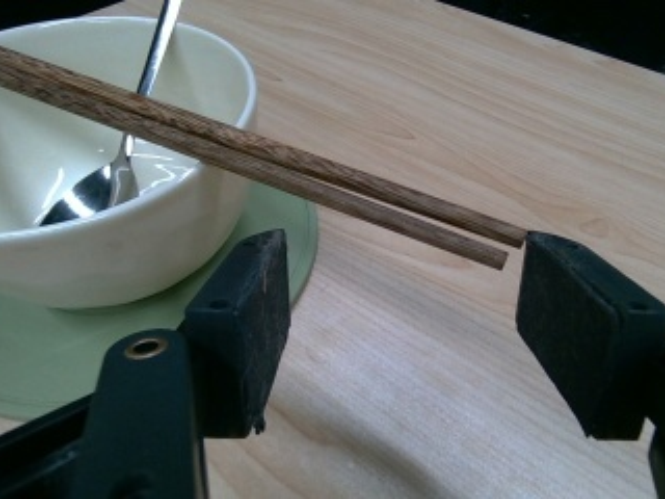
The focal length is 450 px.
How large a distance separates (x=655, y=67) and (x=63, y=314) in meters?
1.518

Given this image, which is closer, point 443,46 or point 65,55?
point 65,55

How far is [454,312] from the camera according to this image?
6.90 inches

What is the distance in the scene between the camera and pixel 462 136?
0.250m

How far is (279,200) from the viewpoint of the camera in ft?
0.694

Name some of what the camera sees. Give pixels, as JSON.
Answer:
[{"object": "chopsticks", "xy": [479, 248]}]

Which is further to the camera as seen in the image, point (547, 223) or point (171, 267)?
point (547, 223)

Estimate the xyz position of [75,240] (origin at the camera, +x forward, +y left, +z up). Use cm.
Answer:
(11.7, 6.3, 0.2)

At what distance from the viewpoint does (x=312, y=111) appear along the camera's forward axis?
0.267 metres

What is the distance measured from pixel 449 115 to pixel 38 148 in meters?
0.206

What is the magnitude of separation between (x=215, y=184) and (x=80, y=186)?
0.080 meters

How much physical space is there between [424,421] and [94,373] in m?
0.113

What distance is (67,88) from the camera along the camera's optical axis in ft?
0.404

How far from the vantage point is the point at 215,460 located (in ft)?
0.471

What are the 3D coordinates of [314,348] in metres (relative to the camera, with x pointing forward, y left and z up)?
(0.168, 0.006, -0.036)

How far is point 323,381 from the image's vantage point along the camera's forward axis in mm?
159

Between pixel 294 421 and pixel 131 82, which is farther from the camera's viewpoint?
pixel 131 82

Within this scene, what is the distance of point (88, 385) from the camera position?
0.156 metres
